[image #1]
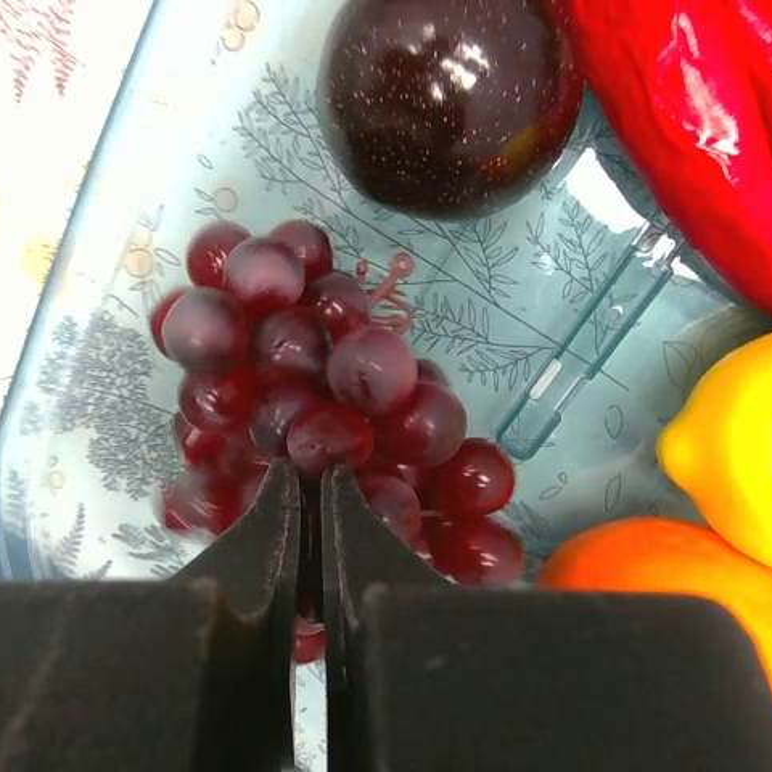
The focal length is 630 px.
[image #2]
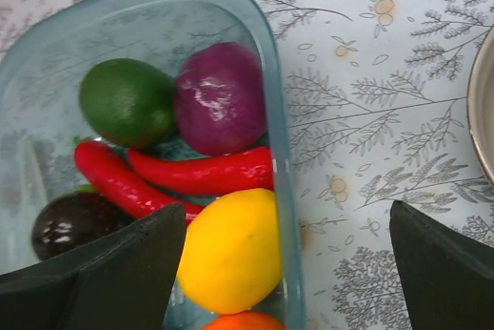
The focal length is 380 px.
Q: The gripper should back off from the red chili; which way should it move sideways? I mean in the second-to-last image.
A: left
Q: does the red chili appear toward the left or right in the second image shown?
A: left
